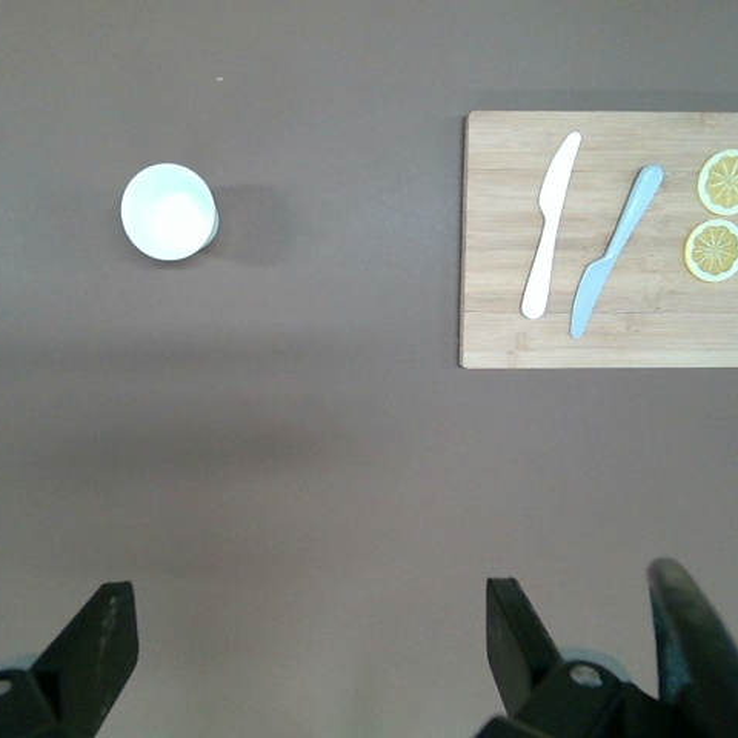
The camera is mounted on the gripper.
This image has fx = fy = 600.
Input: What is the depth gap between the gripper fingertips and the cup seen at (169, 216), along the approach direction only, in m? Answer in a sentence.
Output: Along the tool axis, the cup seen at (169, 216) sits beyond the tool tip by 0.367 meters.
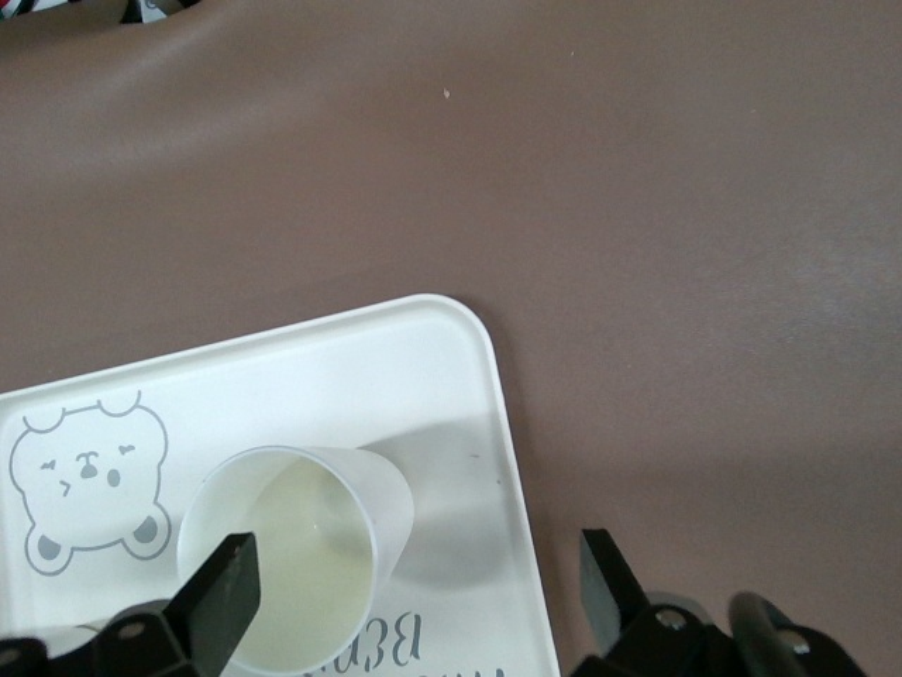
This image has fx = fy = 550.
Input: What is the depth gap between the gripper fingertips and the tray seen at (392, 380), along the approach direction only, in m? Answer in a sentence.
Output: Along the tool axis, the tray seen at (392, 380) sits beyond the tool tip by 0.109 meters.
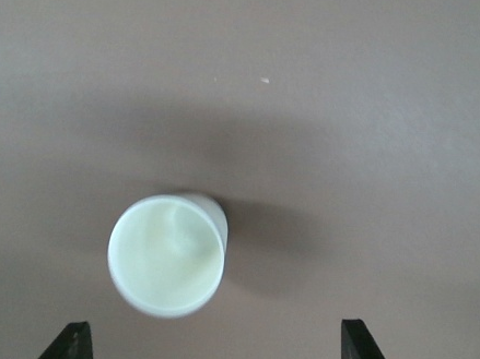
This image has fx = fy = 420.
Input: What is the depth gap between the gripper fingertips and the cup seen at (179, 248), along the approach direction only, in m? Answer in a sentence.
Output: Along the tool axis, the cup seen at (179, 248) sits beyond the tool tip by 0.172 meters.
